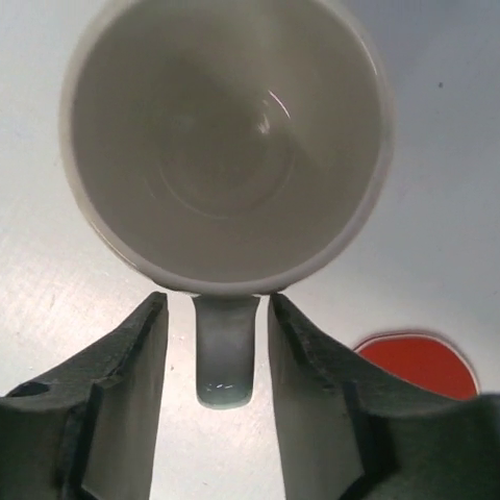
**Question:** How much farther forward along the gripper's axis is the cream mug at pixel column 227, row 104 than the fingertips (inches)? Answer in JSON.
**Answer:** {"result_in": 2.8}

